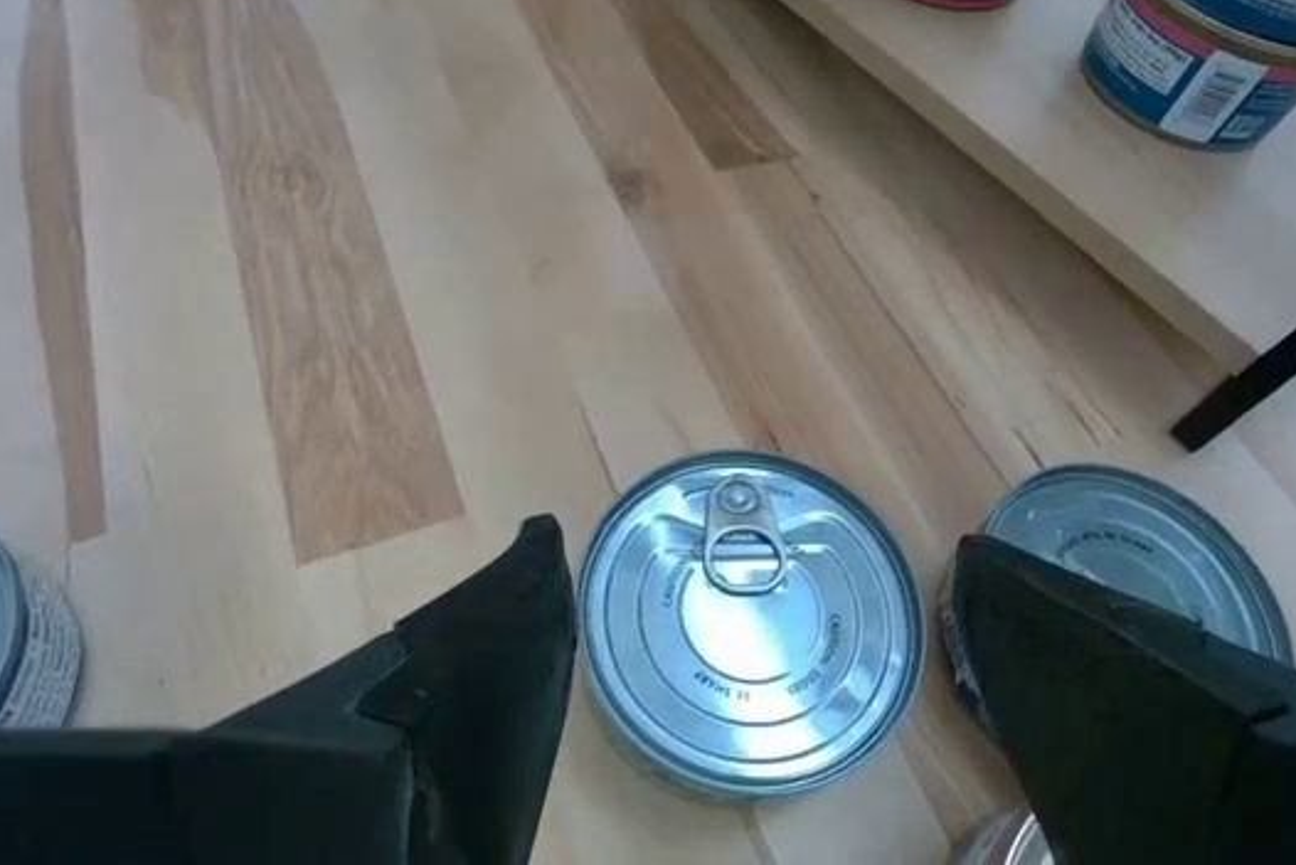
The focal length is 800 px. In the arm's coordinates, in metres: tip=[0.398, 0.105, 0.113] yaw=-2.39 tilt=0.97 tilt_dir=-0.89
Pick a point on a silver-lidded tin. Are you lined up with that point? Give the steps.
Silver-lidded tin: pixel (752, 627)
Spot straight below the gripper: (712, 723)
Offset right in the picture ≈ 0.009 m
Offset up in the picture ≈ 0.023 m
Picture right, in the arm's axes = (cos(yaw), sin(yaw)) = (cos(-2.39), sin(-2.39)) = (-0.731, -0.683)
Picture up, in the arm's axes = (-sin(yaw), cos(yaw)) = (0.683, -0.731)
Move = offset right · picture right + offset up · picture up = 0.009 · (-0.731, -0.683) + 0.023 · (0.683, -0.731) = (0.009, -0.023) m
Target = tip + move = (0.398, 0.105) + (0.009, -0.023) = (0.407, 0.082) m
Distance to move = √(0.009² + (-0.023)²) = 0.025 m
Lined up (within 0.02 m)? 0.025 ≥ 0.02, so no
